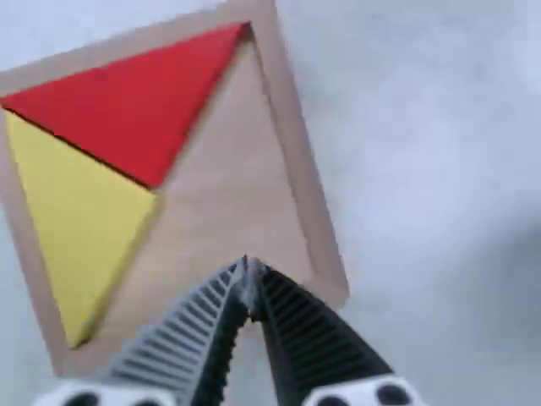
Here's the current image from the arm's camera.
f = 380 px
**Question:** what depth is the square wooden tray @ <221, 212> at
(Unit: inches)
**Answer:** 6.0 in.

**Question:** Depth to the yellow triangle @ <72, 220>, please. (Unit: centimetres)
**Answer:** 15.4 cm.

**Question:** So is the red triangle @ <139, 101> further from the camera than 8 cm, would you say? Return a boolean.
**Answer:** True

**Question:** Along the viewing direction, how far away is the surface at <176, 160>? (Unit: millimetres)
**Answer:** 153 mm.

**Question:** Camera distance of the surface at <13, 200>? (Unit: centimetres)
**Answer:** 15.5 cm.

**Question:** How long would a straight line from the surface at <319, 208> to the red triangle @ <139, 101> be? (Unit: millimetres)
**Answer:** 82 mm.

